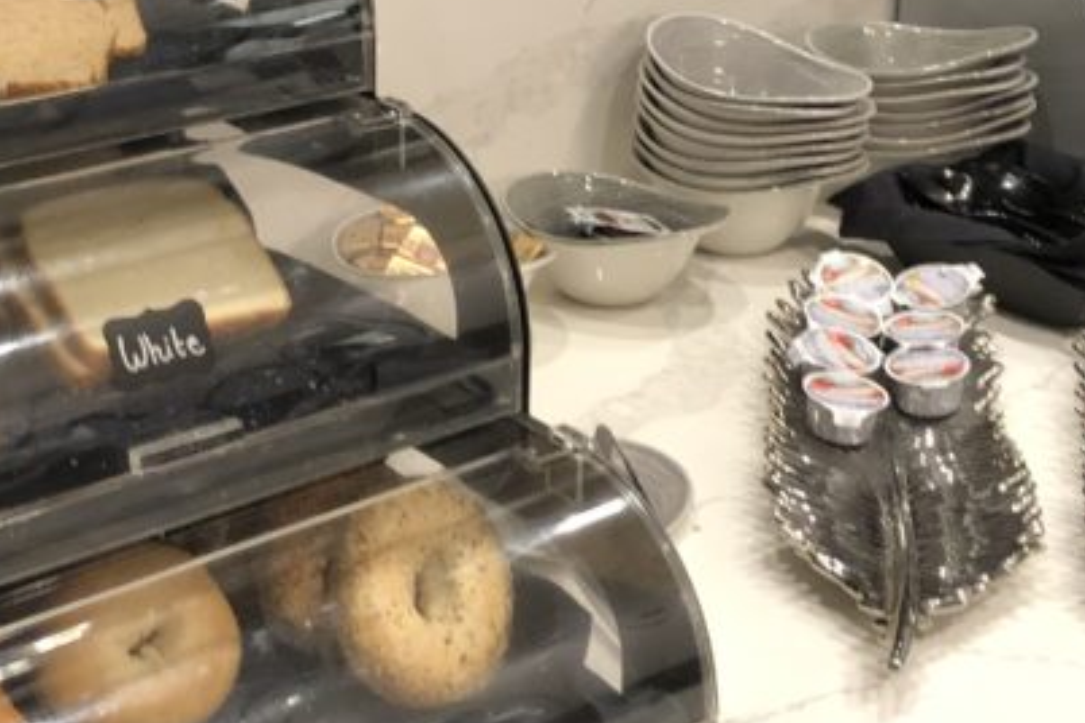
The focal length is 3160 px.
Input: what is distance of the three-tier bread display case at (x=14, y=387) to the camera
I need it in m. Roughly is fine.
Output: About 1.25m.
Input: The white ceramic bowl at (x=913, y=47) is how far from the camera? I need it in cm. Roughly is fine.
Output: About 194cm.
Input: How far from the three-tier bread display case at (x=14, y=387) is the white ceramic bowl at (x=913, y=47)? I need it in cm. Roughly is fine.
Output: About 84cm.
